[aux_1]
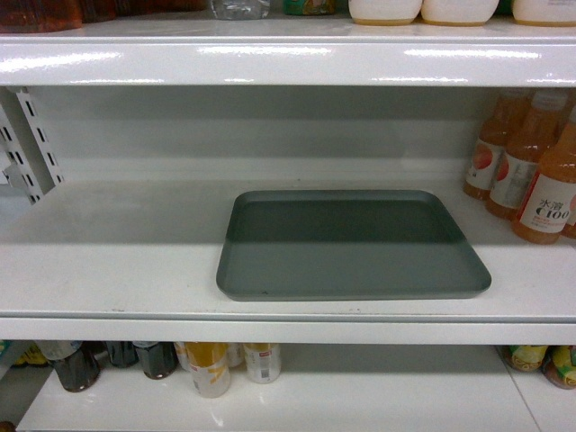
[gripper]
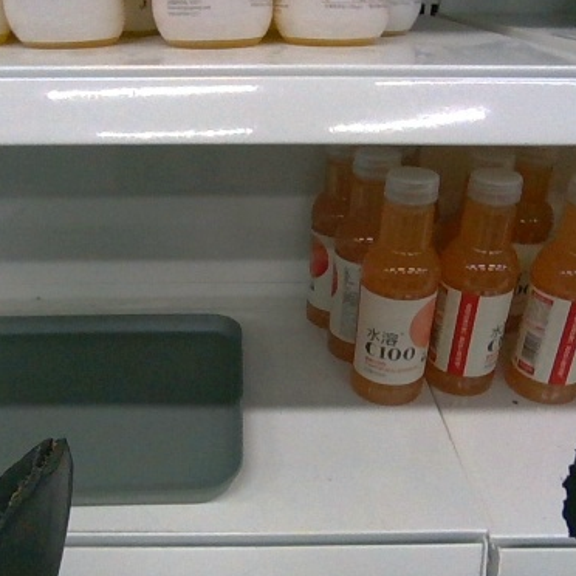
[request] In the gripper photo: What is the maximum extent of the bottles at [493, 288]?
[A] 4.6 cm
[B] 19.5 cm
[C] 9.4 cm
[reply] [B] 19.5 cm
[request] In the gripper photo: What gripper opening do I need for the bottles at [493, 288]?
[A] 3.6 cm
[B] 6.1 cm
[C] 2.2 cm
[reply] [B] 6.1 cm
